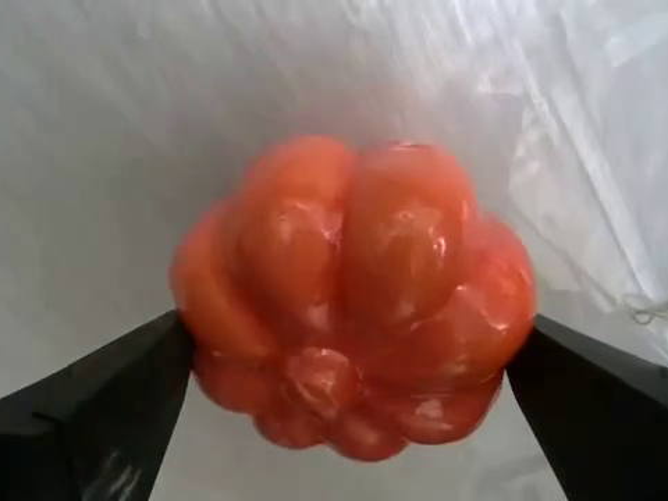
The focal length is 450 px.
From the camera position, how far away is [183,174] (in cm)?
12.9

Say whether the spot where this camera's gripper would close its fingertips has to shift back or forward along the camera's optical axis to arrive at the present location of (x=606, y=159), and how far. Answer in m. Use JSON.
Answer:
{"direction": "forward", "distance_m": 0.022}

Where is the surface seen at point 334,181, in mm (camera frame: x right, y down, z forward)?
(0, -13, 87)

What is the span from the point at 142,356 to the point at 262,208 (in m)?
0.03

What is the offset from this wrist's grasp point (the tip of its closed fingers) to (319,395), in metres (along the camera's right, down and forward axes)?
(-0.006, 0.009, -0.022)

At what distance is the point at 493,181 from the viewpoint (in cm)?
13.3

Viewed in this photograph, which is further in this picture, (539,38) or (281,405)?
(539,38)

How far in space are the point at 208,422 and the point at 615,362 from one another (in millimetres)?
142

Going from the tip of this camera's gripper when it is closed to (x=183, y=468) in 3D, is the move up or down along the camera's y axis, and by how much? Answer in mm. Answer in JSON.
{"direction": "down", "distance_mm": 71}

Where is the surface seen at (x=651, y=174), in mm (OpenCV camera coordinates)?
(90, -22, 134)

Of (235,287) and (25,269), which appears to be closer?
(235,287)

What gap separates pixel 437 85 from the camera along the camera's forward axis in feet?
0.40

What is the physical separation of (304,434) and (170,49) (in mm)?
101

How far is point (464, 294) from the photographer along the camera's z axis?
8.5 cm

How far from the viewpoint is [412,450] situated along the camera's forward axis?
0.589 feet

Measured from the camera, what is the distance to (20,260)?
14.0 centimetres

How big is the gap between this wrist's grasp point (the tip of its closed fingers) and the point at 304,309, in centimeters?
2.8

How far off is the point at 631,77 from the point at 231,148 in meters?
0.11

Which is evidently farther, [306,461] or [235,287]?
[306,461]

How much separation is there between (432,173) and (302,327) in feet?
0.13

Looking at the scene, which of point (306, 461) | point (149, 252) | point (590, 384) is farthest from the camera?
point (306, 461)

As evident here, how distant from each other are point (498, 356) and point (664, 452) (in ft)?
0.09

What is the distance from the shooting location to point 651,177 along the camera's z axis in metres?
0.13

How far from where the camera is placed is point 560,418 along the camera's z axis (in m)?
0.09

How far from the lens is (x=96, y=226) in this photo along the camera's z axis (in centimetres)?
13.5

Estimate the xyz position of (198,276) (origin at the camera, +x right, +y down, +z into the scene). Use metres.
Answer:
(-0.028, 0.005, 0.089)

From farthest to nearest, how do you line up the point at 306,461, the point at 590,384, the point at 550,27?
the point at 306,461
the point at 550,27
the point at 590,384
